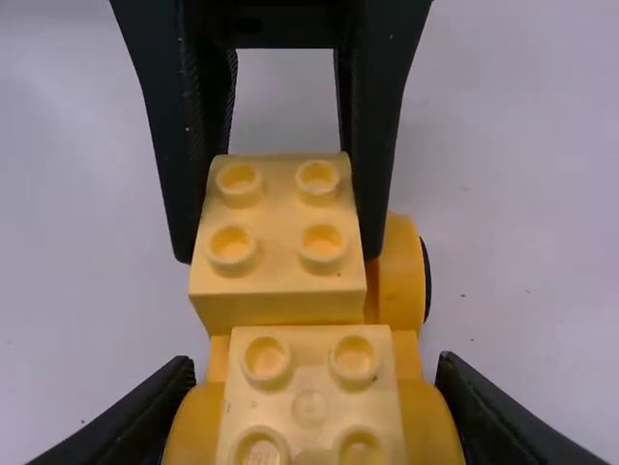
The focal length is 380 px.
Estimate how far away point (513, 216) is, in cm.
14.1
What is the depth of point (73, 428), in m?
0.10
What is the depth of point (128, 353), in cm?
11.4
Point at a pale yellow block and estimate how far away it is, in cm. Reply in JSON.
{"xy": [312, 389], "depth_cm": 6.8}
